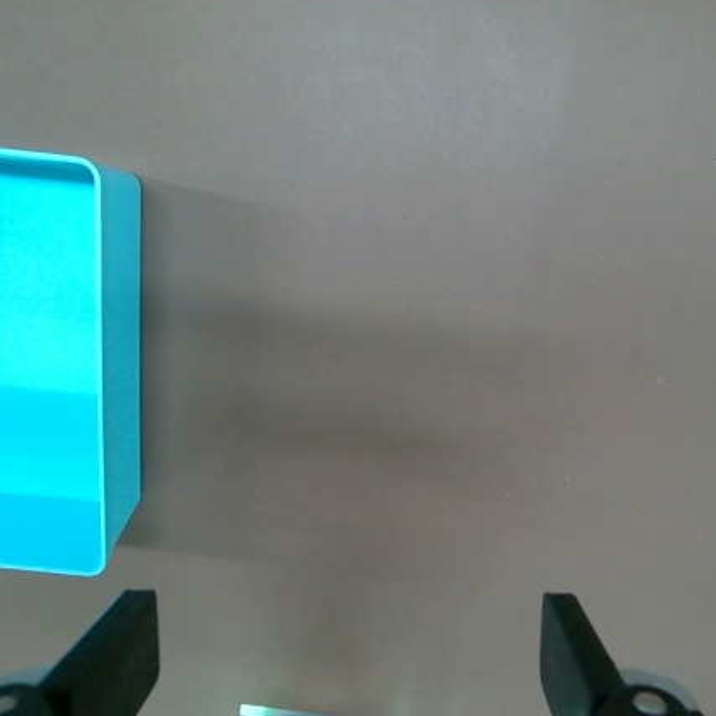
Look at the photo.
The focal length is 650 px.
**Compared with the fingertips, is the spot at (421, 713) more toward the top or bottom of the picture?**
bottom

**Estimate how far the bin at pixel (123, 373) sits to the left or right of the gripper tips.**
8.2 inches left

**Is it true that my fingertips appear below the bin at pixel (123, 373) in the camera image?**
yes

